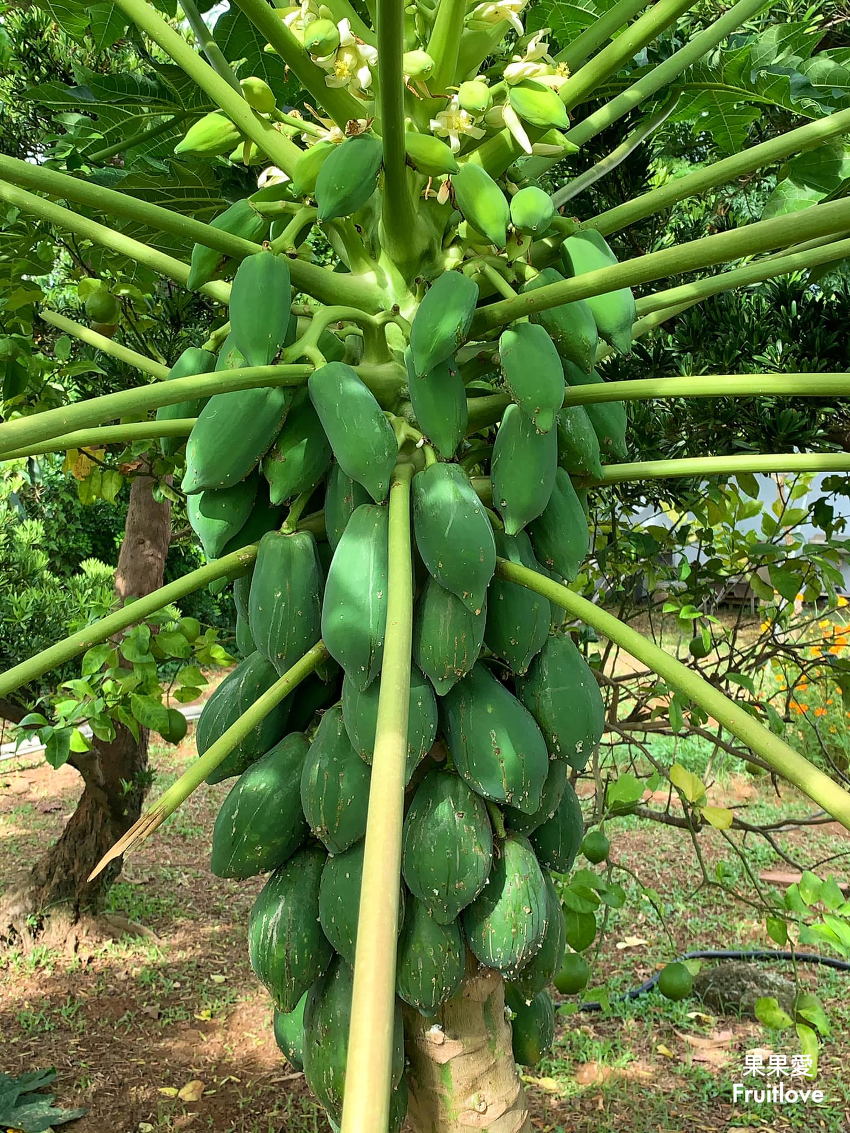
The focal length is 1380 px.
Prompt: What's the depth of the unripe papaya located at (358, 595) in this frame? (in meters)
Response: 1.35 metres.

Prompt: What's the depth to the surface at (575, 253)? (in meters)
Response: 1.43 metres.

Prompt: Checking: how far is the surface at (393, 773) from my camera right now? (in meters)
Response: 1.15 metres.

Prompt: Guess how far the surface at (376, 591) is from the lens. (in meters)
Response: 1.36 metres.

Prompt: So how far away from us is the surface at (529, 665) in this picture? (in meters)
Response: 1.49 metres.

Prompt: If I drew a straight line from the unripe papaya located at (358, 595) to the surface at (376, 591), how long would it be? (in meters)
Response: 0.02 metres.

